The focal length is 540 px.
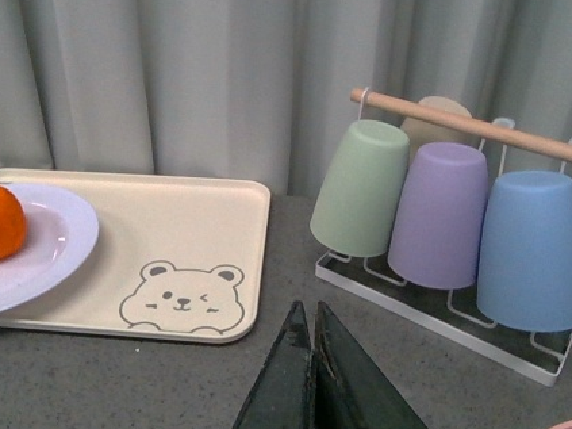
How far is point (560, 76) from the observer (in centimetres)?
60.3

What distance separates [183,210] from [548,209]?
0.39m

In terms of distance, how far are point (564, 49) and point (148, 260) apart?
49.9 centimetres

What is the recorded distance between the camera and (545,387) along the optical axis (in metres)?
0.45

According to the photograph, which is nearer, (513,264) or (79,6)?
(513,264)

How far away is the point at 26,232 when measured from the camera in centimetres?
57.7

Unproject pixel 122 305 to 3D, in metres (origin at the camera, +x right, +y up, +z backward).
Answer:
(-0.154, -0.085, -0.500)

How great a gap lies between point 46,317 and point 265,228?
245mm

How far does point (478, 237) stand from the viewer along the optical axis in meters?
0.44

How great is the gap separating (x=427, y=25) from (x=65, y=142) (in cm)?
46.8

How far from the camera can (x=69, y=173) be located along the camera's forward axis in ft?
2.24

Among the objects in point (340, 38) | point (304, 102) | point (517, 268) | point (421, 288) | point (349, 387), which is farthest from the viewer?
point (304, 102)

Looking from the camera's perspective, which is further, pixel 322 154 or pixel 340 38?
pixel 322 154

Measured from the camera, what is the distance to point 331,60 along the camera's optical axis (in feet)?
2.00

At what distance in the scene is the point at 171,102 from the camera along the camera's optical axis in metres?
0.64

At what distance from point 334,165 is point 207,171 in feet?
0.84

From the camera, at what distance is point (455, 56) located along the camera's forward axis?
23.87 inches

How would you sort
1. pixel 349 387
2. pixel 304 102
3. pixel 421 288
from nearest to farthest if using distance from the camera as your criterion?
pixel 349 387, pixel 421 288, pixel 304 102

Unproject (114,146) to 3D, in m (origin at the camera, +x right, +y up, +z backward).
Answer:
(-0.216, 0.085, -0.662)

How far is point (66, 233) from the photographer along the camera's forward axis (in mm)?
555

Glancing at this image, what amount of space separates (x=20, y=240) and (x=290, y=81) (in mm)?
344

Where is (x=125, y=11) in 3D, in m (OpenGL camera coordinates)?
(-0.174, 0.220, -0.565)

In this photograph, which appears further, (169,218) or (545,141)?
(169,218)
